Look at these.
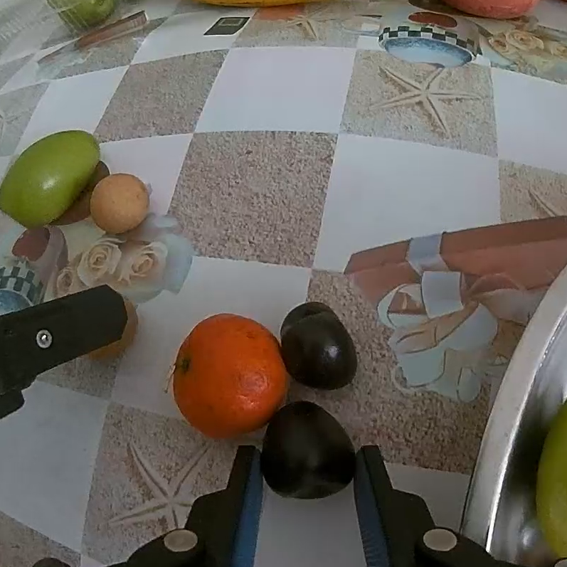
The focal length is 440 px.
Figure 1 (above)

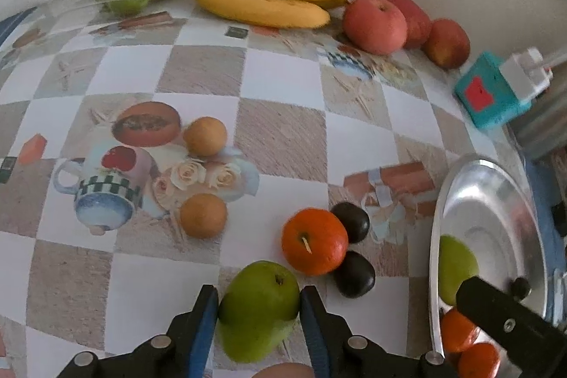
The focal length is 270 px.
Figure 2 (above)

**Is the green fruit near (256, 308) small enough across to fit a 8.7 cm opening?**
Yes

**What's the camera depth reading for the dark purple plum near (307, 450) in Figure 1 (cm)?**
11.5 cm

